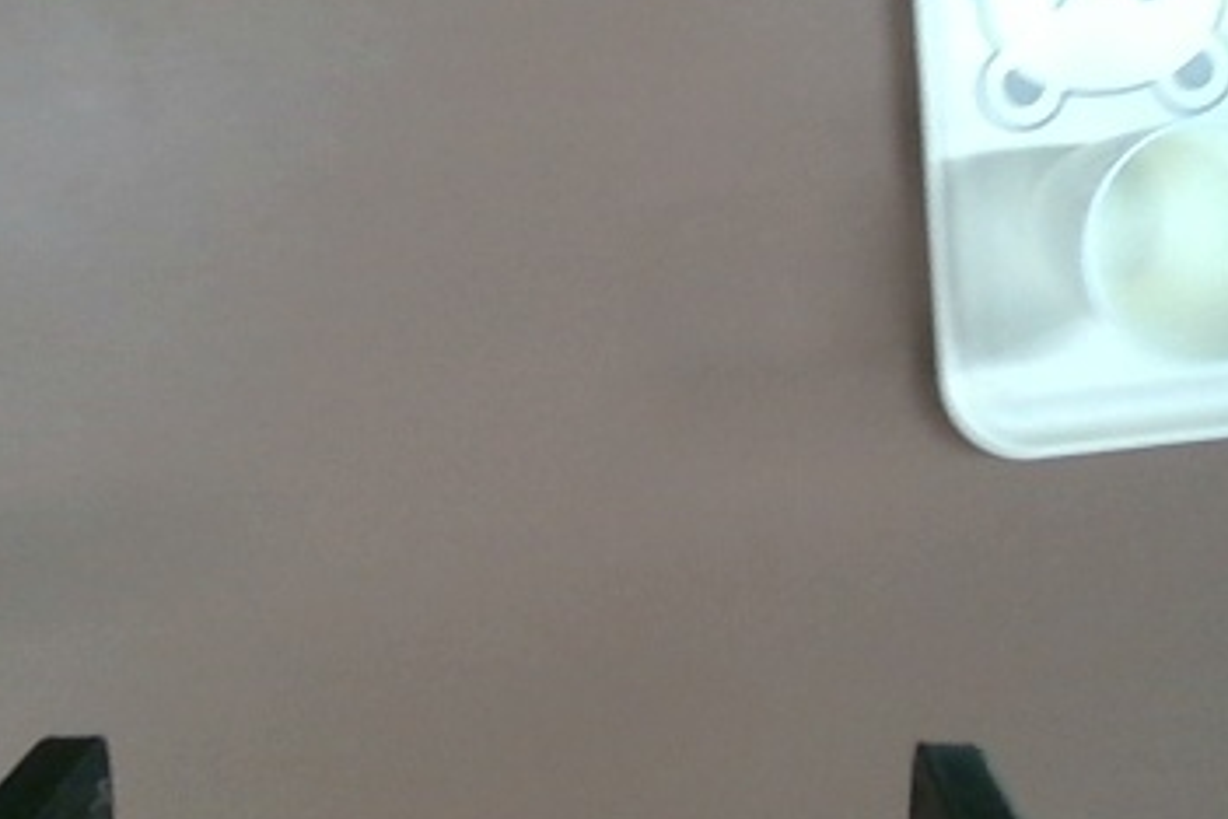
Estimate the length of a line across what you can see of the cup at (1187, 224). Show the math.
Physical span ≈ 8.6 cm
Opposite edges: (1162, 127), (1223, 357)
Span in pixels = √((1223 − 1162)² + (357 − 127)²) = 238 px
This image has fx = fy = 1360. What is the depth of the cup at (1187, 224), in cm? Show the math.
Depth = focal length × physical span ÷ span in pixels = 1360 × 8.6 ÷ 238 = 49.1 cm
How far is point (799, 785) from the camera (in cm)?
51.7
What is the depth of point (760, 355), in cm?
49.5
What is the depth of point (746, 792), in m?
0.52
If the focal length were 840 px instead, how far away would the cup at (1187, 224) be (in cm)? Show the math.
Depth = focal length × physical span ÷ span in pixels = 840 × 8.6 ÷ 238 = 30.4 cm
